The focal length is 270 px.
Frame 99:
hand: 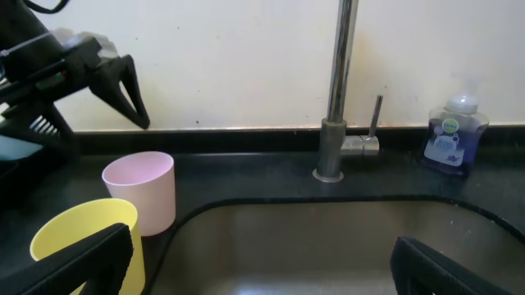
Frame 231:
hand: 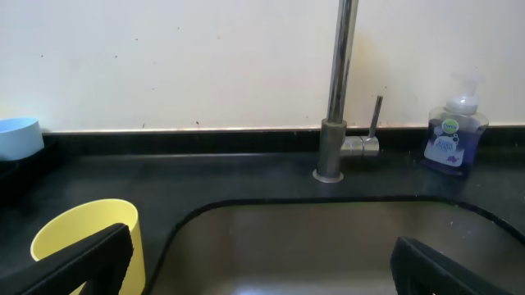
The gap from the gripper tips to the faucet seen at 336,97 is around 32.6 centimeters.
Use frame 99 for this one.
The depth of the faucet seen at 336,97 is 38.4 centimeters.
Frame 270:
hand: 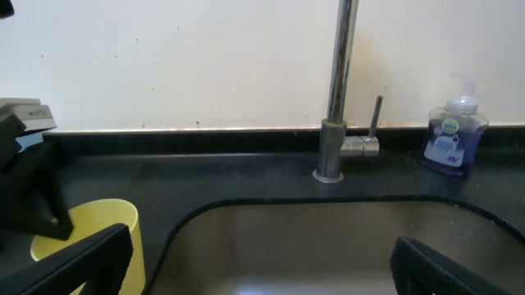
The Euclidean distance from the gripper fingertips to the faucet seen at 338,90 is 32.6 centimeters.
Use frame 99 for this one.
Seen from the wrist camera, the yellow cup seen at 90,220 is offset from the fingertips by 16.6 centimeters to the left.
